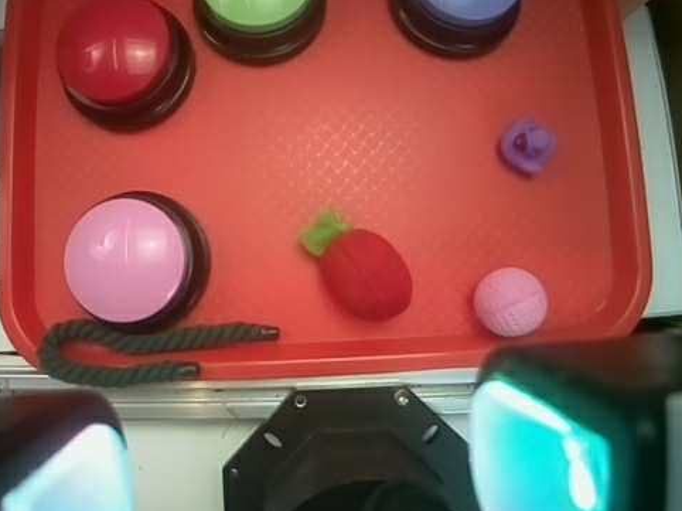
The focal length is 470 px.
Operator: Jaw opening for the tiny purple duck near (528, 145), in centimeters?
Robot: 3.2 centimeters
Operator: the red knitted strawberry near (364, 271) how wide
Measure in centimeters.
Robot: 4.3 centimeters
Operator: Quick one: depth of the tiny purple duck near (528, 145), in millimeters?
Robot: 281 millimeters
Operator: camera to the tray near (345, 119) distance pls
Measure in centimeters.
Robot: 30.6 centimeters
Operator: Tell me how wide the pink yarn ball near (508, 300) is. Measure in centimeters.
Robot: 4.0 centimeters
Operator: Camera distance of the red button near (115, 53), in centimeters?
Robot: 26.9 centimeters
